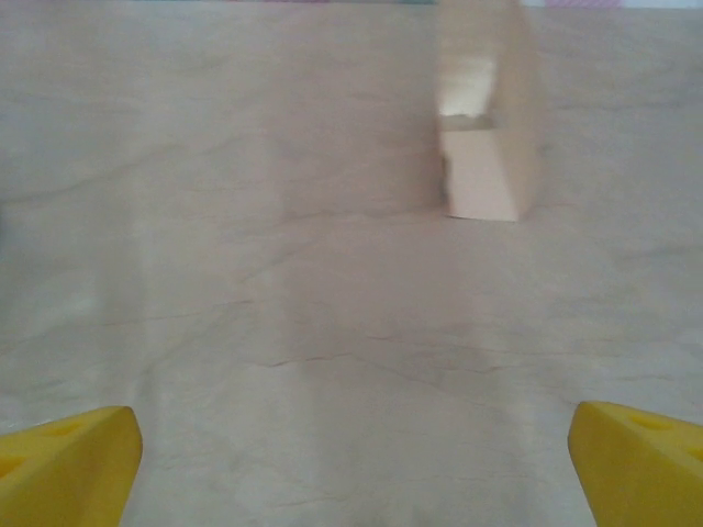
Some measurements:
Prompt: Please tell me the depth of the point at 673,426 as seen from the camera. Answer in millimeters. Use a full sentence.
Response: The distance from the camera to the point at 673,426 is 76mm.

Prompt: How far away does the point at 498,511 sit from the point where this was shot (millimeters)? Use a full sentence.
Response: The point at 498,511 has a depth from the camera of 235mm.

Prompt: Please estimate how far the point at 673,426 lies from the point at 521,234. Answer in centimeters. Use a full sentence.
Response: The point at 673,426 and the point at 521,234 sit about 27.4cm from each other.

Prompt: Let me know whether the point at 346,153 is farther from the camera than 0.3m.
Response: yes

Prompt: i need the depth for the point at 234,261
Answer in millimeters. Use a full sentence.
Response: The z-distance from the camera to the point at 234,261 is 329mm.

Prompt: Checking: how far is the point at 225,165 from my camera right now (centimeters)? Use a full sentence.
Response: The camera is separated from the point at 225,165 by 38.4cm.

